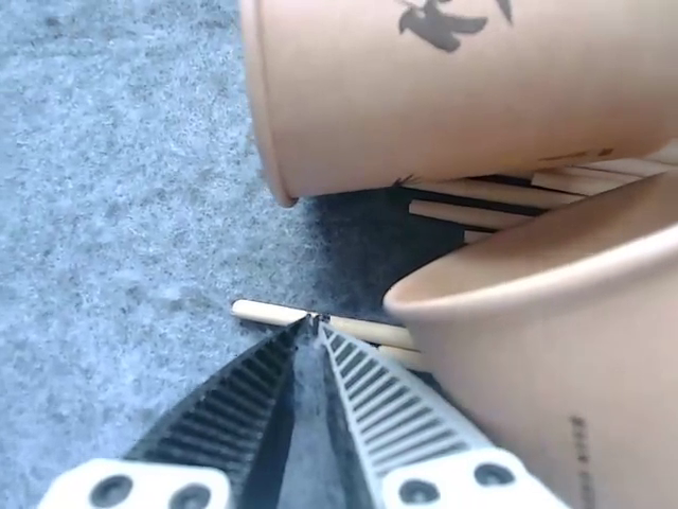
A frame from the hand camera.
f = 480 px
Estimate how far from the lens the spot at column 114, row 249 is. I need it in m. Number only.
0.153
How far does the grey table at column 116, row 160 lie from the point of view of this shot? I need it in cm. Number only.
15.8
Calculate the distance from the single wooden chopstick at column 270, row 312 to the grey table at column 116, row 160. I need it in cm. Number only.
7.5
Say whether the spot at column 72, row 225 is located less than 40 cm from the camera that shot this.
yes
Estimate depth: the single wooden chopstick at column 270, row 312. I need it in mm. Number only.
136
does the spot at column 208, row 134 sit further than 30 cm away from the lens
no
